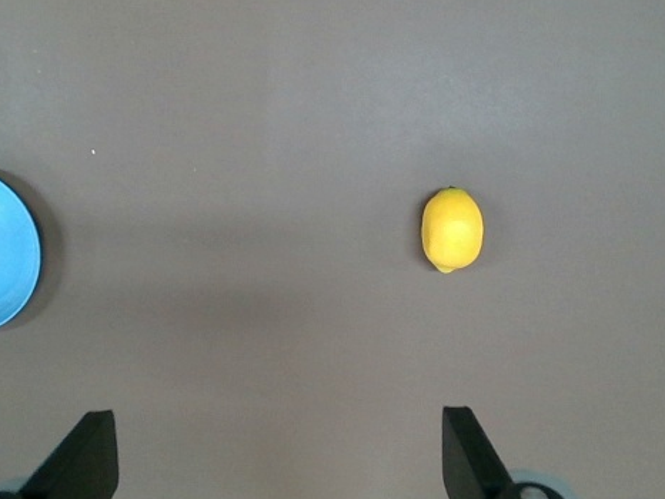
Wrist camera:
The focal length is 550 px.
Depth to point (273,374), please. In centimetres, please. Leave out the unit. -> 65.8
What depth would a depth sensor at the camera report for point (647,52) in centimetres? Leave out the unit. -> 58.5
how far away is point (470,314) from the camera in this shot
In centimetres, please. Leave out the unit. -> 64.1
